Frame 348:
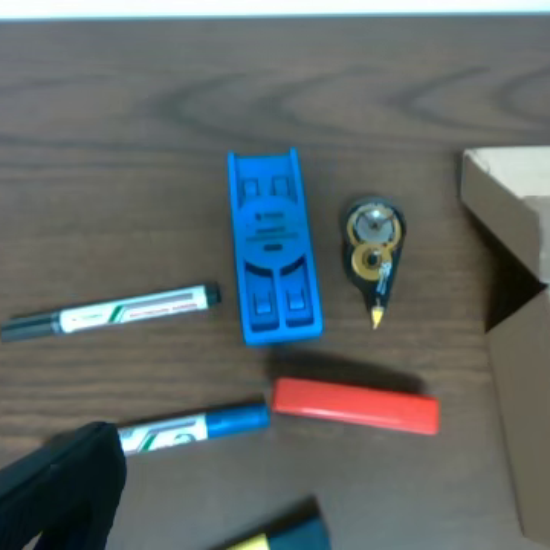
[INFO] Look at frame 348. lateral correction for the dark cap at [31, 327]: left
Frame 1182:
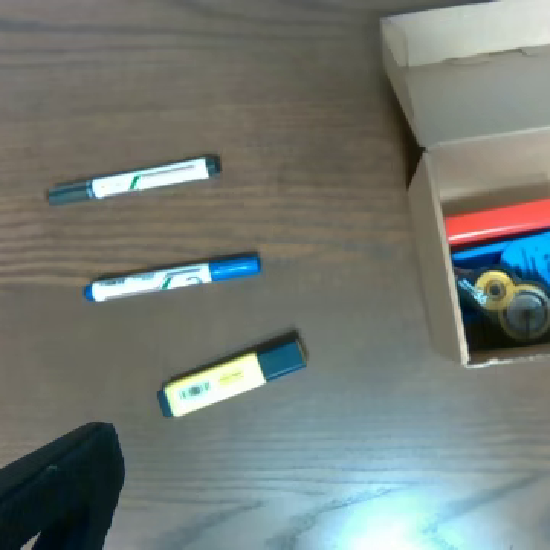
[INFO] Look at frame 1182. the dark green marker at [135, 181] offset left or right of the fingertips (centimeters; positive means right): -16.9
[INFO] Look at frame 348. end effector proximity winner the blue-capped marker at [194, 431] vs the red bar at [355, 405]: red bar
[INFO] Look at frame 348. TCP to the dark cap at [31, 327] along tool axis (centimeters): 19.7
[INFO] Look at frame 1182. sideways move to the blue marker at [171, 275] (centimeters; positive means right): -13.6
